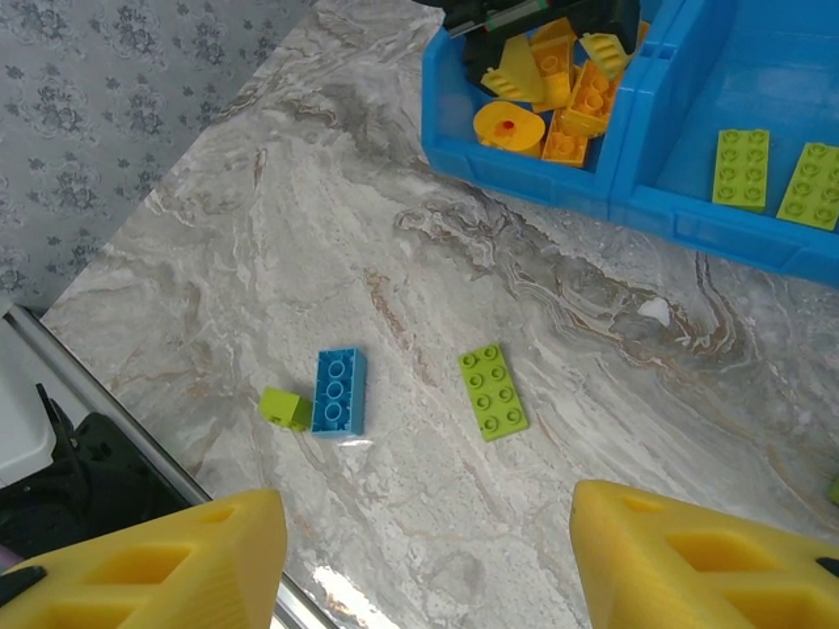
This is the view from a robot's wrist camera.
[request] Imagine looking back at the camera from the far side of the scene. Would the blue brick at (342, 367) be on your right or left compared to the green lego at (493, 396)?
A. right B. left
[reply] A
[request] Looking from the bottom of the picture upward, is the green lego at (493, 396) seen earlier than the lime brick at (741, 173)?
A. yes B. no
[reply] A
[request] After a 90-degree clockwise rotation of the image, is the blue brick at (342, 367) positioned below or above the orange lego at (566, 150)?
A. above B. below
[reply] A
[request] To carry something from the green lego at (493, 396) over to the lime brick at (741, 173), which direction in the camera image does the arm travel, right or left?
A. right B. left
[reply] A
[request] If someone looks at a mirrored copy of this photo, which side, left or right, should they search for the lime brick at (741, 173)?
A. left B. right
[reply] A
